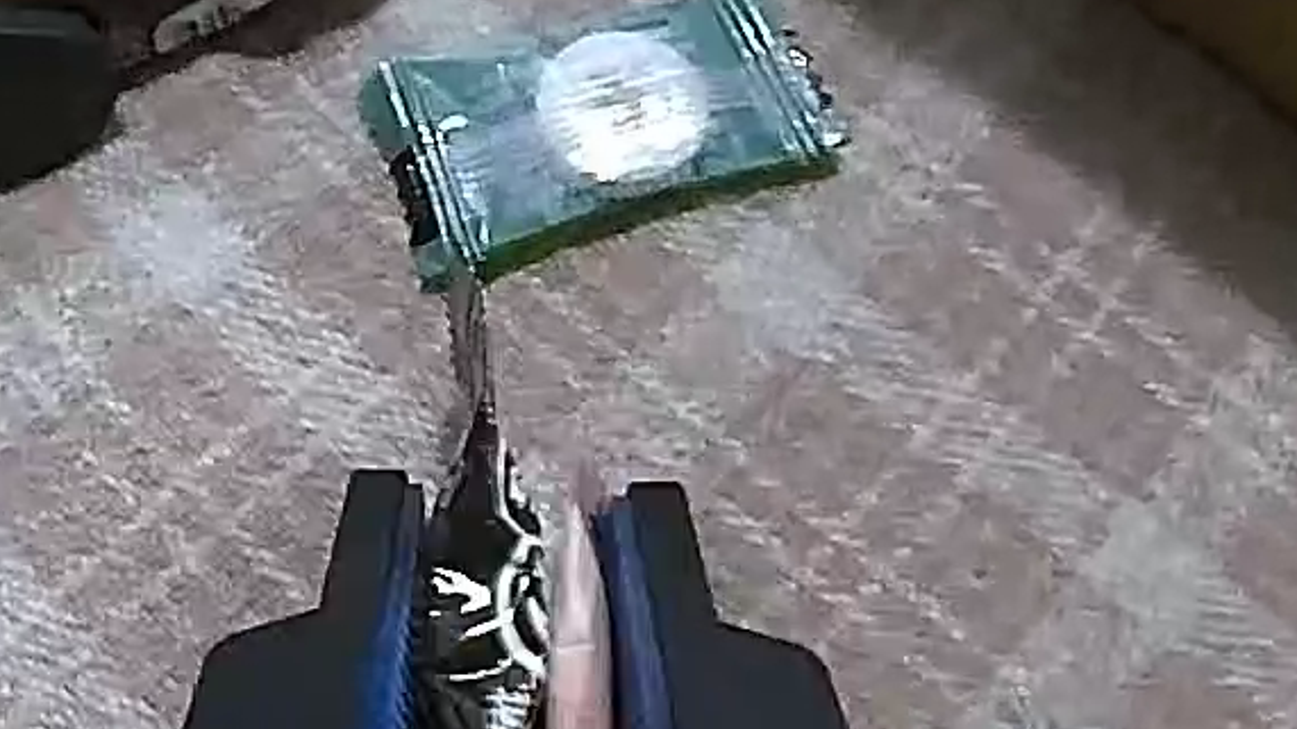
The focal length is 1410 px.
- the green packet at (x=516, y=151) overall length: 0.05 m
